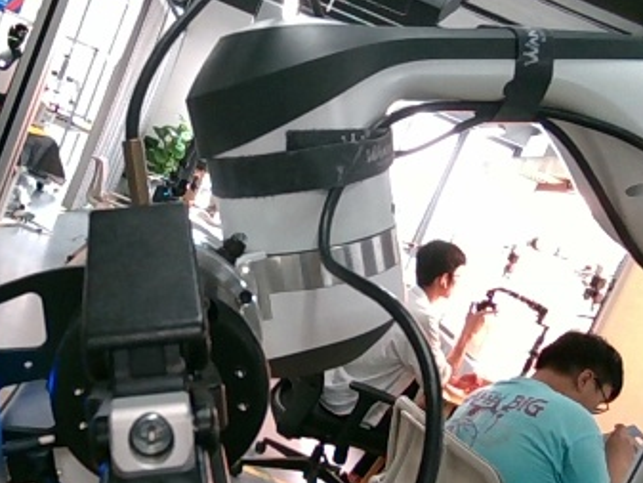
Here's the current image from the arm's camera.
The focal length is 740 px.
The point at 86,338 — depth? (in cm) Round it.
17 centimeters from the camera.
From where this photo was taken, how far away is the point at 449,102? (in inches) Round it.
The depth is 16 inches.
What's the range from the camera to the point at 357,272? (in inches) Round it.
The point at 357,272 sits about 16 inches away.
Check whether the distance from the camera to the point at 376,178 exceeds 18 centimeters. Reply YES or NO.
YES
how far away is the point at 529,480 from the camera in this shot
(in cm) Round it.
Looks like 207 centimeters.
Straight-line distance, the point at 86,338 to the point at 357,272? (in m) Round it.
They're about 0.24 meters apart.
